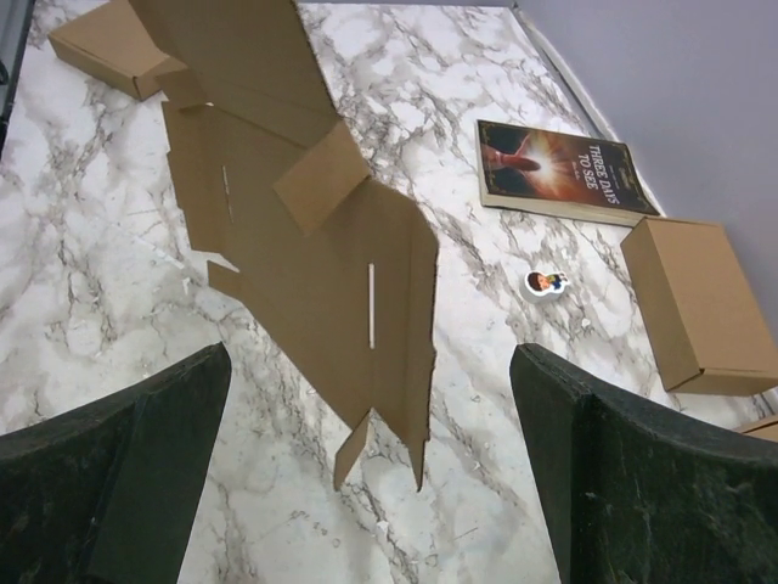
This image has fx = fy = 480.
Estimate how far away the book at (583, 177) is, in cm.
61.7
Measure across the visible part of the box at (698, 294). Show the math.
Real span ≈ 18.5 cm
Edge pixels: (676, 220), (728, 394)
Span in the image = sqrt((728 - 676)^2 + (394 - 220)^2) = 182 px
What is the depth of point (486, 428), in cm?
41.5
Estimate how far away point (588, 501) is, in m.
0.094
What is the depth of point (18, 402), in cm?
37.1
